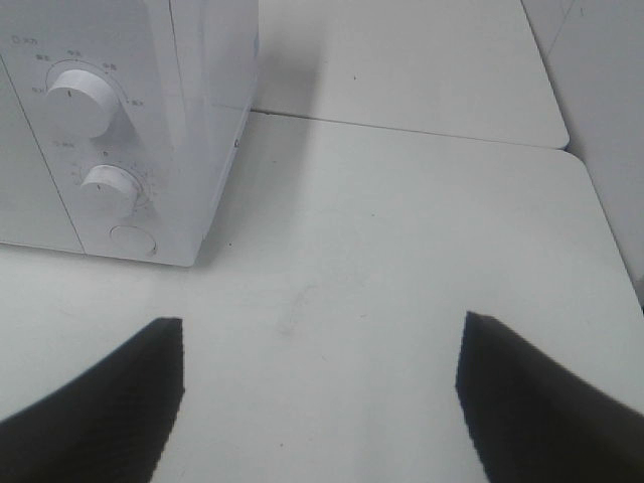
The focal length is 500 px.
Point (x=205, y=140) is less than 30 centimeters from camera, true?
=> no
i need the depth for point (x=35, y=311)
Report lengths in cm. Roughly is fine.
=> Looks like 41 centimeters.
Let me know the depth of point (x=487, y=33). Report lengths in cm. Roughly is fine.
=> 77 centimeters, roughly.
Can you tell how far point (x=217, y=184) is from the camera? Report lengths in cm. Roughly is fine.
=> 47 centimeters.
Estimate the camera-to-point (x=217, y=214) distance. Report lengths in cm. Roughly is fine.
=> It's roughly 49 centimeters from the lens.
